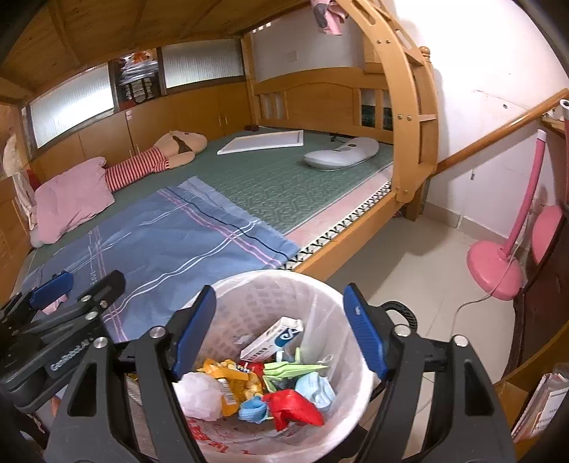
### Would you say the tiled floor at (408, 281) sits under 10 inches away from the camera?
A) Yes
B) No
B

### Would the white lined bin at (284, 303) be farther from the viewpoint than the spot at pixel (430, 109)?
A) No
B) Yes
A

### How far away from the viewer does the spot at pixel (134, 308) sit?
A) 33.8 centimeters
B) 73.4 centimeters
A

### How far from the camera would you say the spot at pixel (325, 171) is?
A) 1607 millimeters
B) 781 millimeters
B

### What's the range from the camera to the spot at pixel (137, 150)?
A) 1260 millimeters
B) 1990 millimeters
A

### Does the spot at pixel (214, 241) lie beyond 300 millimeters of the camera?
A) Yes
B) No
A

